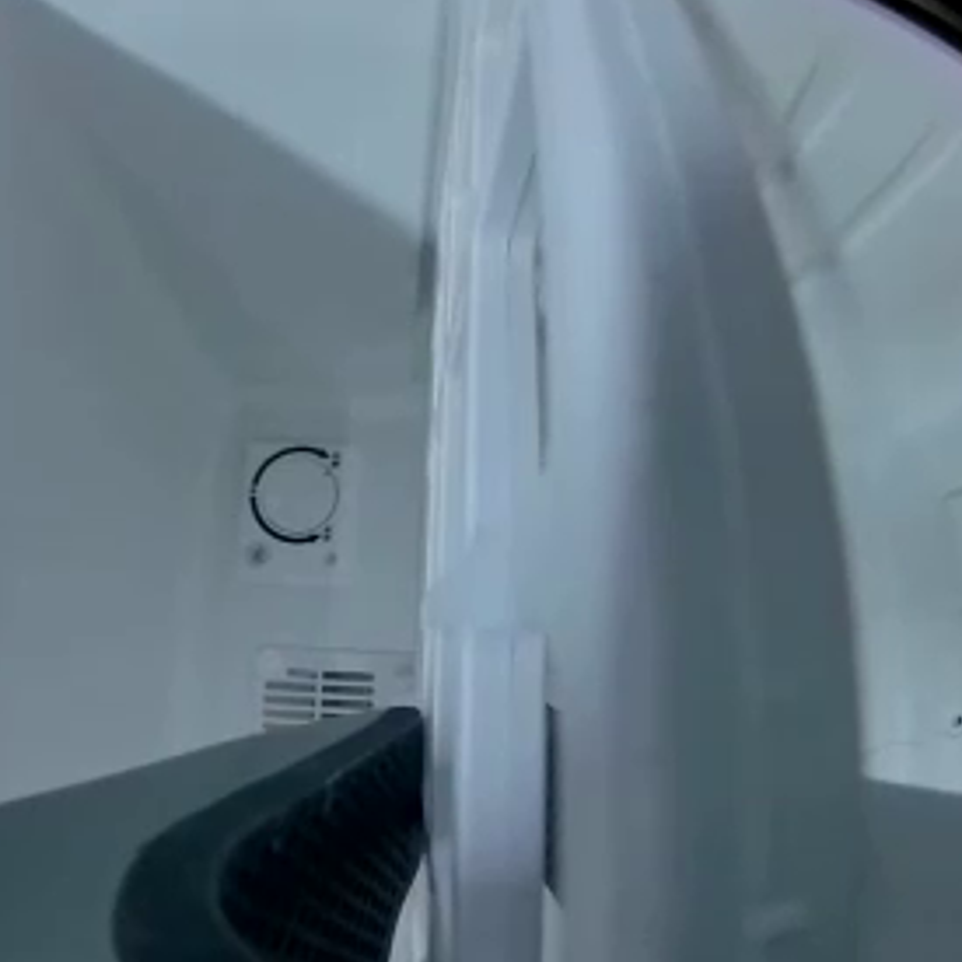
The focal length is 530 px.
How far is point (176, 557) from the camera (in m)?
0.190
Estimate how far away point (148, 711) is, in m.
0.169
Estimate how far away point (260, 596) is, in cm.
20.2
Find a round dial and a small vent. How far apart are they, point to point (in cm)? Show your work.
Round dial: pixel (299, 498), depth ≈ 21.3 cm
Small vent: pixel (337, 697), depth ≈ 19.5 cm
Gap in the image plane ≈ 8.1 cm
Depth gap = 21.3 - 19.5 = 1.8 cm
Distance = sqrt(gap in the image plane^2 + depth gap^2) = sqrt(8.1^2 + 1.8^2) = 8.3 cm
